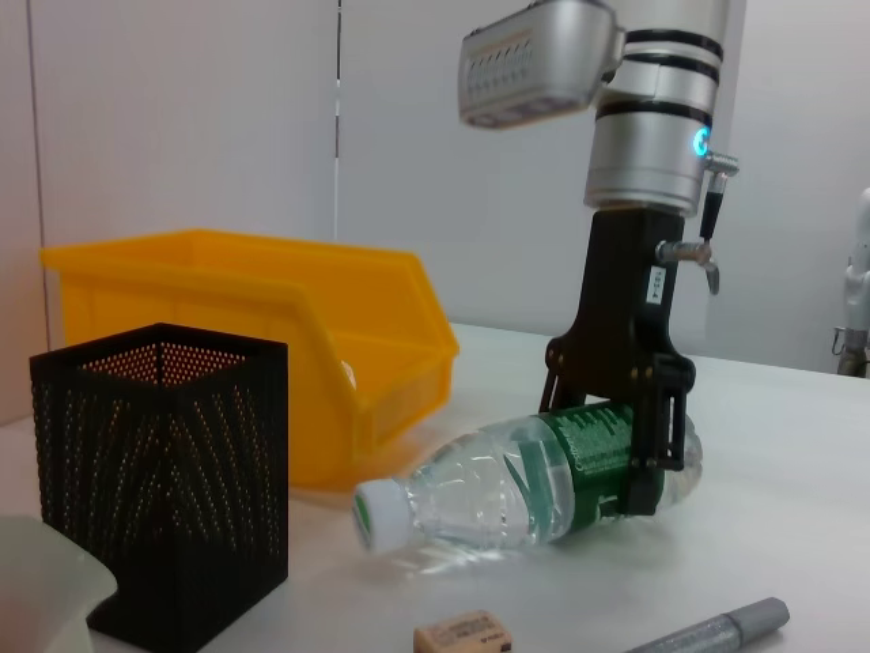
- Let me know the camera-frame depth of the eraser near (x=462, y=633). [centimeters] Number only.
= 32.5
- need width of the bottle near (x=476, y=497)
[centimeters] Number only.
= 5.7
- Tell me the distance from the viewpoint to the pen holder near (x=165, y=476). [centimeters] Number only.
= 30.3
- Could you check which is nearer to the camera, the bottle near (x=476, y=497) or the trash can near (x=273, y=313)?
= bottle
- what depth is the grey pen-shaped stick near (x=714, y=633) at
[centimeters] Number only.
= 33.2
